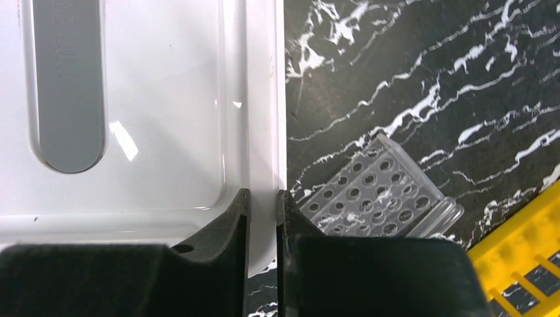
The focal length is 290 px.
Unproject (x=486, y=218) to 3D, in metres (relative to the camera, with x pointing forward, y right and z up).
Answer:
(0.320, 0.232, -0.065)

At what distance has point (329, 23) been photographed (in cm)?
22.5

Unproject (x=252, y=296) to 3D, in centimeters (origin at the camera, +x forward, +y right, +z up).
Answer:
(32.3, -3.2, -15.3)

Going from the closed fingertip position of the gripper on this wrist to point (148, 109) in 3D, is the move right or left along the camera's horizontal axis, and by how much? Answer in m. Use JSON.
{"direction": "left", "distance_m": 0.062}

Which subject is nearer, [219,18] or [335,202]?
[219,18]

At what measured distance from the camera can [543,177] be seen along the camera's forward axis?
1.006ft

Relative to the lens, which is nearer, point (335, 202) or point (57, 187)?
point (57, 187)

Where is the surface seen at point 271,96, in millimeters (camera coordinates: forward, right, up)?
(141, -4, 32)

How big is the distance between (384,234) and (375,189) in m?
0.06

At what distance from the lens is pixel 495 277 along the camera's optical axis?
33.6cm

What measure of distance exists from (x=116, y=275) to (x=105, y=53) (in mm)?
155

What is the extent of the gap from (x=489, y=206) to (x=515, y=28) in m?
0.18

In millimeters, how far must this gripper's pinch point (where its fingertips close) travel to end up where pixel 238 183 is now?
19

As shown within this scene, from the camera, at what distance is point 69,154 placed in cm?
15.1

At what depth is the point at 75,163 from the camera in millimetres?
152

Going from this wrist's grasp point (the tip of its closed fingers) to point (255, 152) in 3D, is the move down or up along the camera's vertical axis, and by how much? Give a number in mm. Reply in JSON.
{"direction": "up", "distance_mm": 22}

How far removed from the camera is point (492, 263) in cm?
32.7

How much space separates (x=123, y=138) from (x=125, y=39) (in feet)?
0.17

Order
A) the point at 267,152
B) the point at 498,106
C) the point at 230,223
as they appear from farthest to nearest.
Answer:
1. the point at 498,106
2. the point at 267,152
3. the point at 230,223

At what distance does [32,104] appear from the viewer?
14.9 centimetres

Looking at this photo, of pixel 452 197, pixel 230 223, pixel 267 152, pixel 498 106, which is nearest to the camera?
pixel 230 223

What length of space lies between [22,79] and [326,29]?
19.8 cm

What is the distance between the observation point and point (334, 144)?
26.4 centimetres

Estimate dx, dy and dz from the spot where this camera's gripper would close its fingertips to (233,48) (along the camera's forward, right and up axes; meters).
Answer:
(0.002, -0.017, 0.077)

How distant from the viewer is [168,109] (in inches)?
6.01
